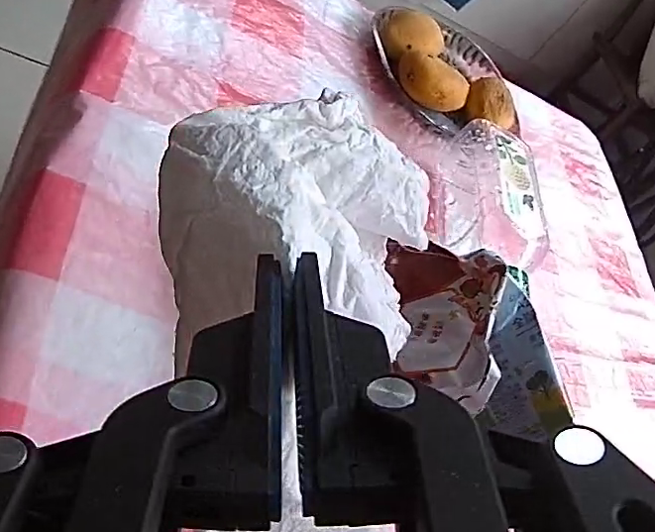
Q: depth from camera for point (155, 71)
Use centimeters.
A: ~31.3 centimeters
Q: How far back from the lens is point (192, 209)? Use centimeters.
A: ~13.9 centimeters
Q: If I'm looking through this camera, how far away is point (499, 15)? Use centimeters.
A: ~138.5 centimeters
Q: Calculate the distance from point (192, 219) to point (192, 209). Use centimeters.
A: ~0.2 centimeters
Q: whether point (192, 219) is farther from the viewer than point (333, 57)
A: no
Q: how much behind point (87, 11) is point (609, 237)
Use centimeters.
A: ~18.2 centimeters
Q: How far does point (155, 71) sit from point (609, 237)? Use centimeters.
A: ~41.2 centimeters
